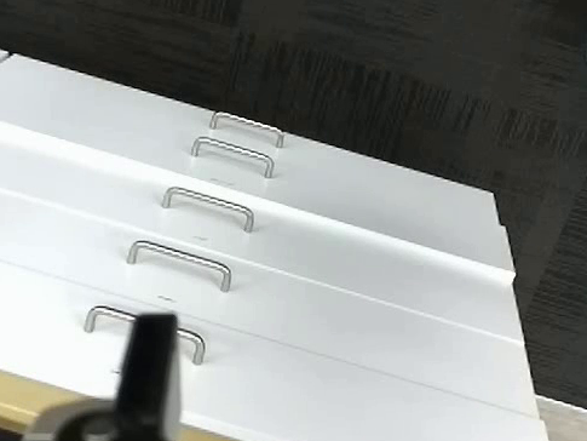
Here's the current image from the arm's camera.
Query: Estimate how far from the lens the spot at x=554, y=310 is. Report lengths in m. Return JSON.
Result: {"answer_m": 1.63}
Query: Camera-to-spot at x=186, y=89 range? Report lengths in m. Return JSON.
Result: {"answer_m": 1.53}
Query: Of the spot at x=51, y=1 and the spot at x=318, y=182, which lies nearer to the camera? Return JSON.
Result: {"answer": "spot at x=318, y=182"}
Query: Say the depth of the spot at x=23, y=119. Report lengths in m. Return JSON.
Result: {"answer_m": 1.18}
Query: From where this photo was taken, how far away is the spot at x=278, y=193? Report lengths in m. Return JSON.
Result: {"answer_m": 1.18}
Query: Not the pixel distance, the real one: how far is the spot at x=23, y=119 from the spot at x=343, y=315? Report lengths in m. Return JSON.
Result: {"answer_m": 0.53}
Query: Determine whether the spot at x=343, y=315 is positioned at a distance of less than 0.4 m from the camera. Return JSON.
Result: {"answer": false}
